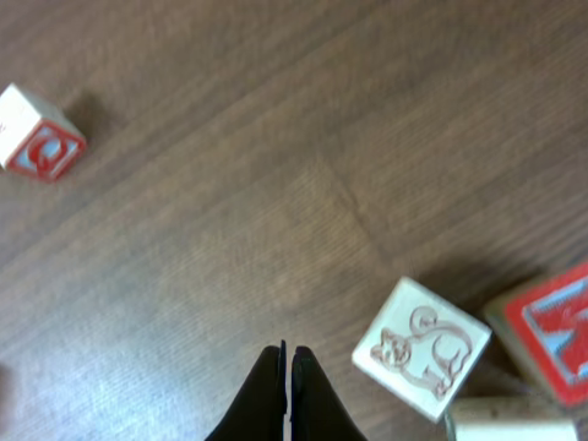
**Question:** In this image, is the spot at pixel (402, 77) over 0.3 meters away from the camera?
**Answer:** no

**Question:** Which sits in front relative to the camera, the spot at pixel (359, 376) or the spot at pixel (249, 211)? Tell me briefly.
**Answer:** The spot at pixel (359, 376) is in front.

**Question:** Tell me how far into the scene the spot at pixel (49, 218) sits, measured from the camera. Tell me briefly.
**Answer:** 0.203 meters, roughly.

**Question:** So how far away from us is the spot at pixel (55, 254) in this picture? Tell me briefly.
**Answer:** Its depth is about 0.197 meters.

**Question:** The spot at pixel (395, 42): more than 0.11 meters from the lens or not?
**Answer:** yes

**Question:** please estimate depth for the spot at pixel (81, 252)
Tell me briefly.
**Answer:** 0.193 meters or so.

